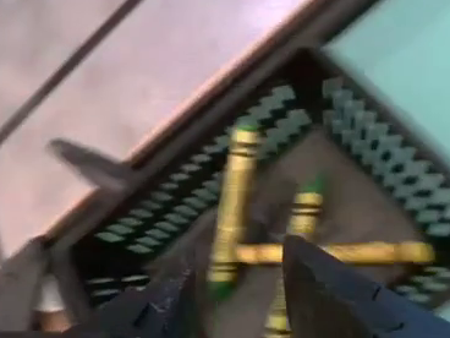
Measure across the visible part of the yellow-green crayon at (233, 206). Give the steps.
Actual size ≈ 9.0 cm
Opposite edges: (217, 299), (247, 127)
Apparent size = √((247 - 217)² + (299 - 127)²) = 175 px
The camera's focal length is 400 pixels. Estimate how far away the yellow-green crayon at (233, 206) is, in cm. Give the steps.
Distance from the camera = focal length × actual size / apparent size = 400 × 9.0 / 175 = 20.6 cm
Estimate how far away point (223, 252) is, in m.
0.201
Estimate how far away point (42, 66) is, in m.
1.691
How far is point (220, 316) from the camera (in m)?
0.205
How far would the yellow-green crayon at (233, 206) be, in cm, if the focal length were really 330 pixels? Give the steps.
Distance from the camera = focal length × actual size / apparent size = 330 × 9.0 / 175 = 17.0 cm
